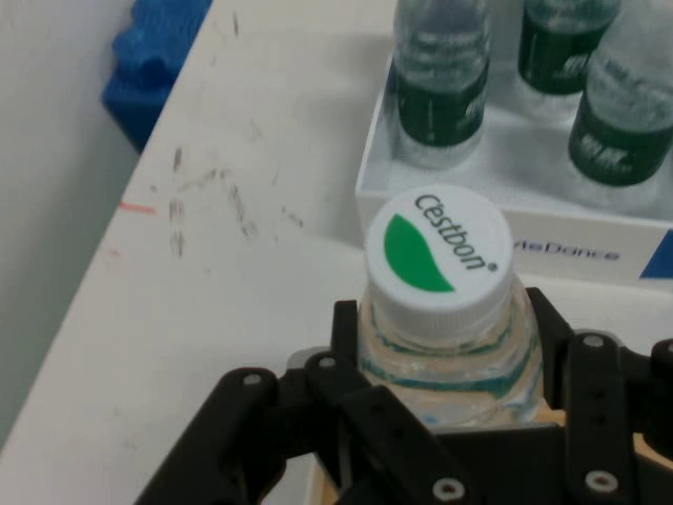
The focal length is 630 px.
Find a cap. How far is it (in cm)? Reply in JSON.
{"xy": [440, 244], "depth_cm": 14.3}
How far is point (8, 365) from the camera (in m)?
0.639
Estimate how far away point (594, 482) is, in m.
0.096
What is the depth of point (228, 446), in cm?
11.7
